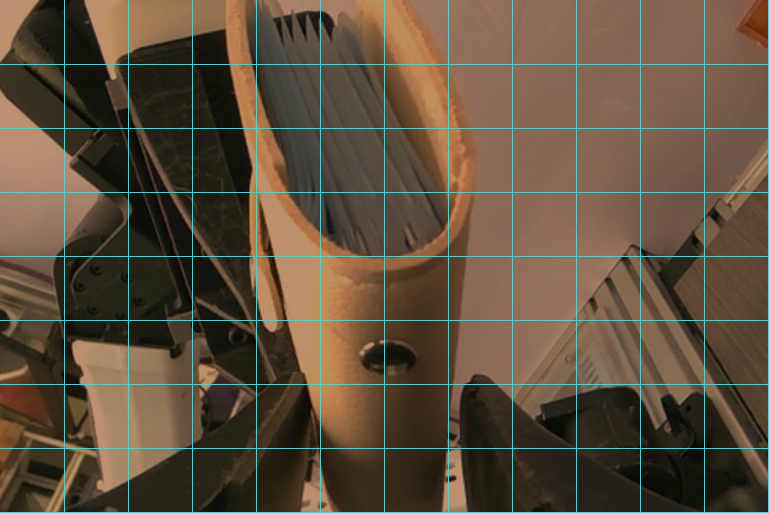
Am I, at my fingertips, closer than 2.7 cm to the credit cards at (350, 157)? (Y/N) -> N
